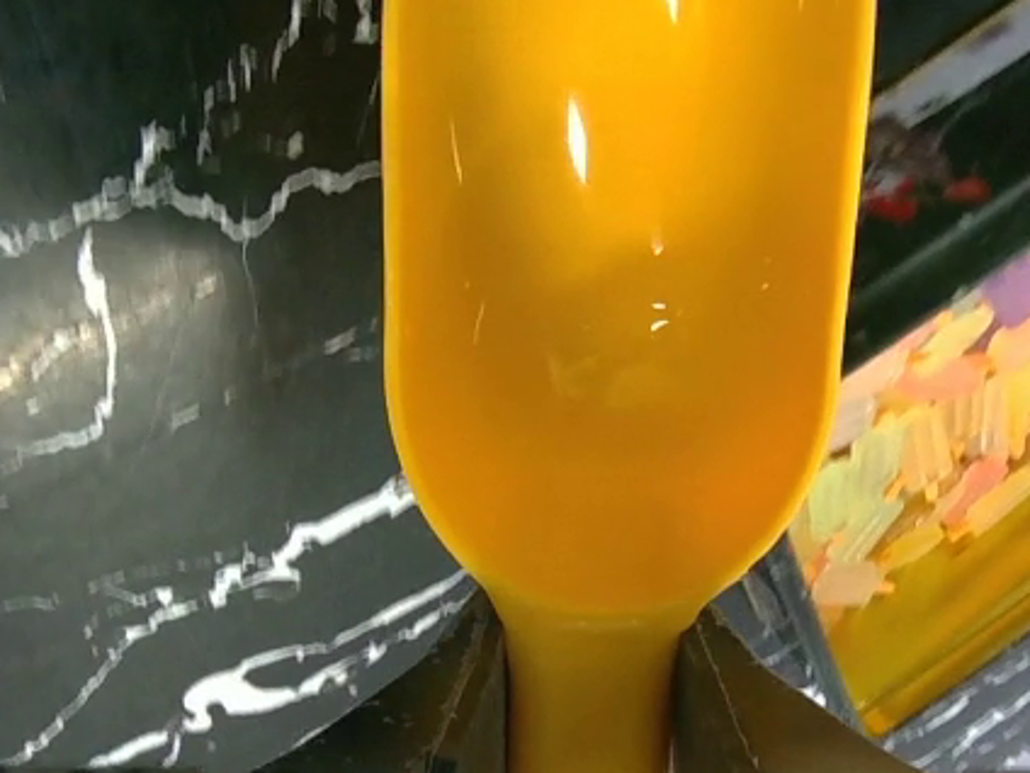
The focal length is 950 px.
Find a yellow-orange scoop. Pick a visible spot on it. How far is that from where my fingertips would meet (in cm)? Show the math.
Where the fingertips would meet: at (591, 608), depth ≈ 14.9 cm
Yellow-orange scoop: at (630, 256), depth ≈ 11.2 cm
Ahead = object depth - fingertip depth = 11.2 - 14.9 = -3.7 cm
Right of the fingertips ≈ 0.5 cm
Down from the fingertips ≈ -4.6 cm
Total distance = sqrt(ahead^2 + right^2 + down^2) = sqrt((-3.7)^2 + 0.5^2 + (-4.6)^2) = 5.9 cm
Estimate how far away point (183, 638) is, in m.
0.205
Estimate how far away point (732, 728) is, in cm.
9.5
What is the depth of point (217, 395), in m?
0.173
